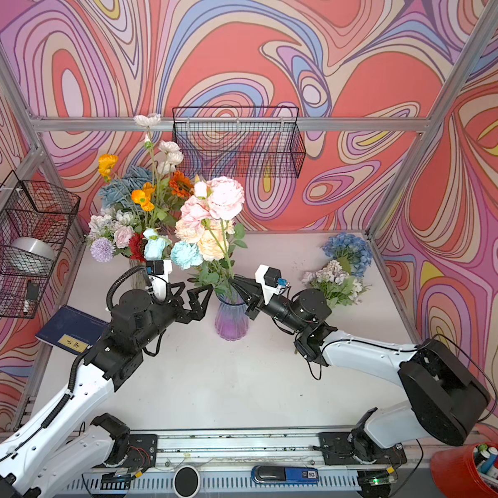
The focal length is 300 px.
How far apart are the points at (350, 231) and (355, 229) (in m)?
0.023
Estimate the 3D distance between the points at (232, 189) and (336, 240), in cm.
73.2
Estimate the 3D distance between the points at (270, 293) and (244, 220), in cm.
61.5
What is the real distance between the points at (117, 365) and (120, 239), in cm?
36.3
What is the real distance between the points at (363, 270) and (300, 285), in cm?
24.1
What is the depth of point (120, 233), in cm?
79.3
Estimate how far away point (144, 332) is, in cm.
59.3
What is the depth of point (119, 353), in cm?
55.2
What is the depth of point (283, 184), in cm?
112.6
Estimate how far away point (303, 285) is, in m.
1.076
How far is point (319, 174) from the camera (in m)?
1.094
